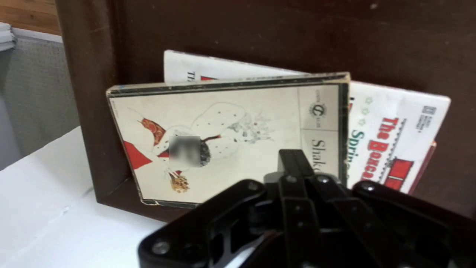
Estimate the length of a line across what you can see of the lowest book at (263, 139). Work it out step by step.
True size ~ 17.2 cm
Endpoints: (124, 148), (347, 134)
Size in pixels = sqrt((347 - 124)**2 + (148 - 134)**2) = 223 px
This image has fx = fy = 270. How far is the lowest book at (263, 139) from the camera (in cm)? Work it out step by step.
Depth = focal length * true size / size in pixels = 270 * 17.2 / 223 = 20.8 cm
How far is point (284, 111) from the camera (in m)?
0.18
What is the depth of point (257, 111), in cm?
18.4
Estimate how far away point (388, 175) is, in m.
0.19
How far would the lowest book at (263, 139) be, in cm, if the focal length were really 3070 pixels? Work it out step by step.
Depth = focal length * true size / size in pixels = 3070 * 17.2 / 223 = 236.8 cm
